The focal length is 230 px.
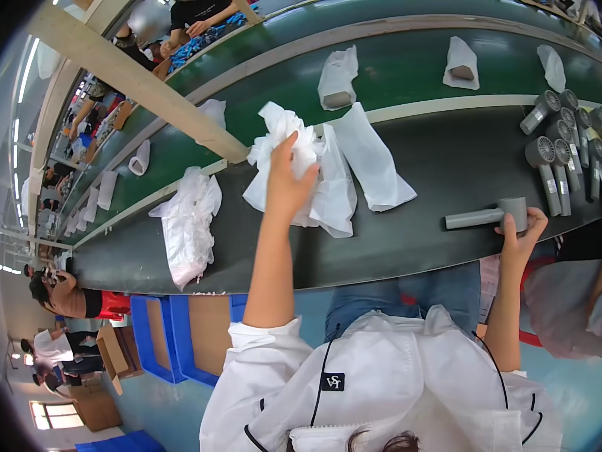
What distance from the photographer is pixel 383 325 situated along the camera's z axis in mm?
383

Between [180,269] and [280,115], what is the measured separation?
0.427 metres

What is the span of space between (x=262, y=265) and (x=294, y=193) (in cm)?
12.6

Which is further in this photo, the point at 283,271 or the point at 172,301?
the point at 172,301

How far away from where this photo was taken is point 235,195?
0.527 meters

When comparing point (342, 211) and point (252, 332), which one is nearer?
point (252, 332)

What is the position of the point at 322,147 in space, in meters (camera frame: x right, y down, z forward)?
(0.039, -0.146, 0.414)

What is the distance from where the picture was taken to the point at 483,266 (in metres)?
0.806

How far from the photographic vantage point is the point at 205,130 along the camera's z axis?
401mm

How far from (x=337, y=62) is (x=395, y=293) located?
601 mm

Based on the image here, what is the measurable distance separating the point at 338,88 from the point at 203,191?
1.315 ft

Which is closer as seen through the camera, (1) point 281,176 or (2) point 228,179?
(1) point 281,176

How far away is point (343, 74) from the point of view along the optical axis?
0.417m

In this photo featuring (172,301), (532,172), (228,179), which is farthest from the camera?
(172,301)

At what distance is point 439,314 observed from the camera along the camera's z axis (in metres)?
0.380

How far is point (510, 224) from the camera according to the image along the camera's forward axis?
24.8 cm

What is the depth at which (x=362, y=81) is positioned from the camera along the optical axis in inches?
17.66

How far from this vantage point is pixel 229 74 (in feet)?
2.105

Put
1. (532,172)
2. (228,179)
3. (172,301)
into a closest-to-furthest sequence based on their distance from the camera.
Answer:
(532,172) < (228,179) < (172,301)

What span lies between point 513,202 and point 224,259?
60.3 centimetres

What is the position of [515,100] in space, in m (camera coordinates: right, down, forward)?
(0.474, -0.287, 0.287)

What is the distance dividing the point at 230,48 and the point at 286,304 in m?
1.358

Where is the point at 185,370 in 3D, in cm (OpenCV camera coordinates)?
(-66.8, 80.4, 99.7)
